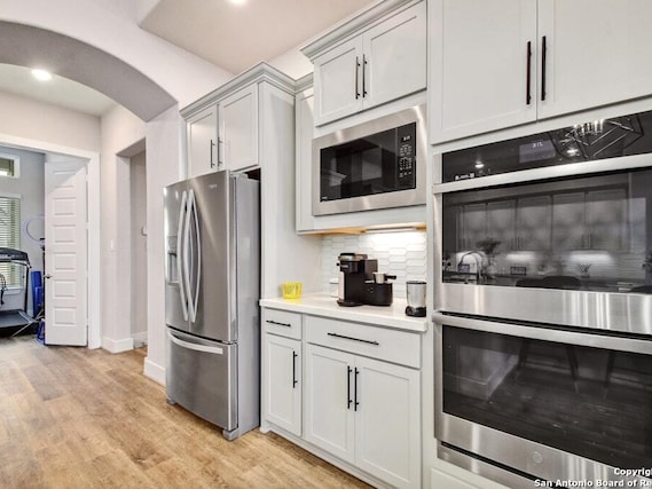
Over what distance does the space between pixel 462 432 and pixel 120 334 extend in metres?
4.22

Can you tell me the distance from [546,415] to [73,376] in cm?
401

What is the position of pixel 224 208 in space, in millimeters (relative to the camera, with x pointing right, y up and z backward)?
(-681, 237, -2238)

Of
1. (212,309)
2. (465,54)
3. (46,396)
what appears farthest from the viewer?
(46,396)

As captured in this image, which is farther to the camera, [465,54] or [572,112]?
[465,54]

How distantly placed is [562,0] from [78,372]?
4624 millimetres

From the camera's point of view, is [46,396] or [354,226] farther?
[46,396]

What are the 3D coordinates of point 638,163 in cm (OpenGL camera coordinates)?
(97, 25, -105)

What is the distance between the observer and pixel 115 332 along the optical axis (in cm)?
419

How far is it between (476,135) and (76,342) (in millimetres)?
5157

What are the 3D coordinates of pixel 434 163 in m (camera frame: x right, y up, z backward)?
(0.49, 0.36, -1.51)

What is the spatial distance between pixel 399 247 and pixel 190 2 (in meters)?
2.38

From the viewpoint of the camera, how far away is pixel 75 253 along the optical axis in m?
4.35

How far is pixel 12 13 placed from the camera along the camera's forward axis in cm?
220

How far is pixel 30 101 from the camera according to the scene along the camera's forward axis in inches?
157

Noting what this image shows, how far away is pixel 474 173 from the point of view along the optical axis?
139 centimetres

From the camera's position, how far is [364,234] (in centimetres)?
246

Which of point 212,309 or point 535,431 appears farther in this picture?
point 212,309

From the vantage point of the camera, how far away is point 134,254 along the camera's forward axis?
4.49 metres

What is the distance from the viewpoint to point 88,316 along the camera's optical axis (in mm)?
4328

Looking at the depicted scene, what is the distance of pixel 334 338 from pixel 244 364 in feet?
2.54

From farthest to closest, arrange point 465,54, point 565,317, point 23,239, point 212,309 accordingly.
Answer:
point 23,239
point 212,309
point 465,54
point 565,317

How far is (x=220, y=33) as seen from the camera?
2830 mm
